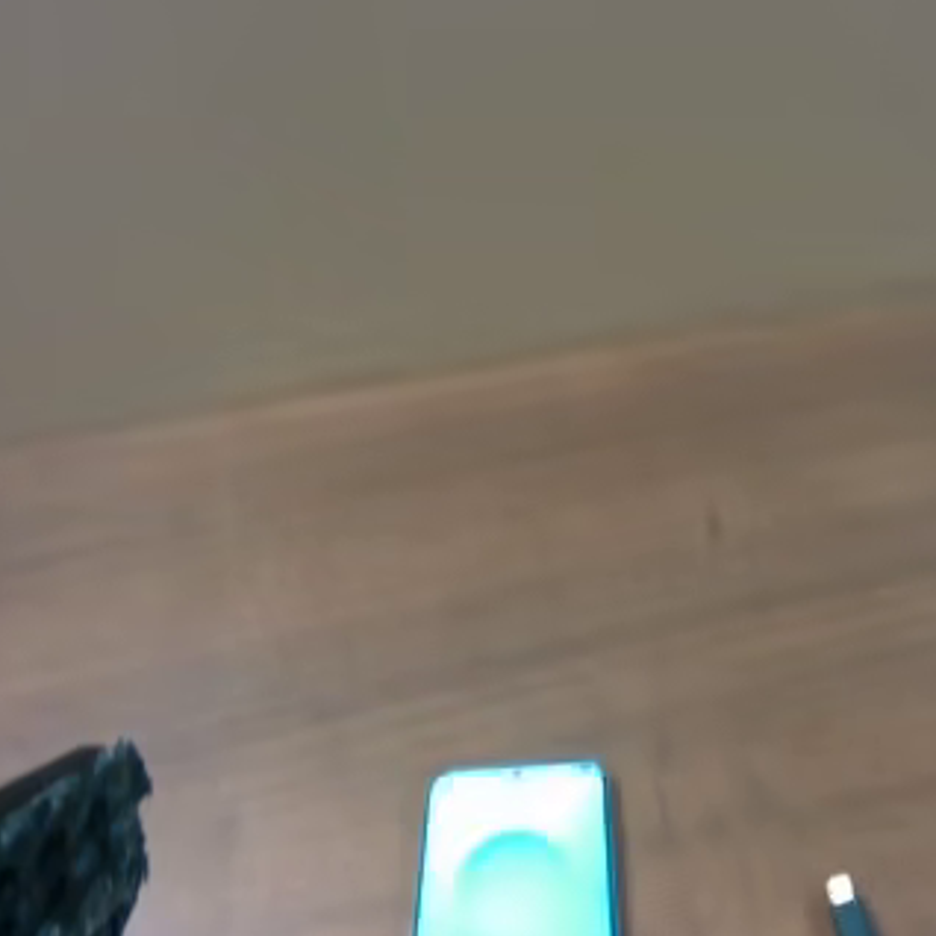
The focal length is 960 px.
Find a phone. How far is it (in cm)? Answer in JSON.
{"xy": [519, 875], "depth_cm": 33.1}
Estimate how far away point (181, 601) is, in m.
0.446
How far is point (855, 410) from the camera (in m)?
0.518
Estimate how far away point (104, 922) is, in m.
0.090
